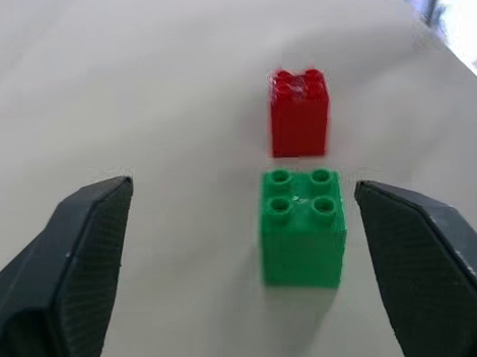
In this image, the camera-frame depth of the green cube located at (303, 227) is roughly 15.2 cm.
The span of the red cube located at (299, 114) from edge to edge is 3.3 cm.
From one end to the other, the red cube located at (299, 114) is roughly 5.0 cm.
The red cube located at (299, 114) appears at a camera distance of 22.6 cm.
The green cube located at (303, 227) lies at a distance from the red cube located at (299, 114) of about 9.3 cm.
